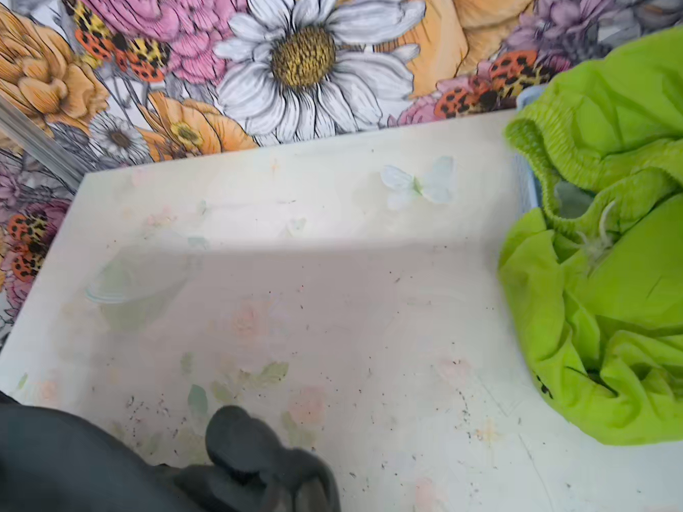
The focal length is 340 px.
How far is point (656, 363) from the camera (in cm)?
29.6
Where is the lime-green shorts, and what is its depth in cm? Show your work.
Position in the image: (661, 277)
Edge pixels: (645, 37), (645, 443)
Apparent size = 443 - 37 = 406 px
True size ~ 35.5 cm
Depth = focal length * true size / apparent size = 340 * 35.5 / 406 = 29.7 cm
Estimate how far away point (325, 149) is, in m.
0.587
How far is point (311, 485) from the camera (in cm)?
8.0
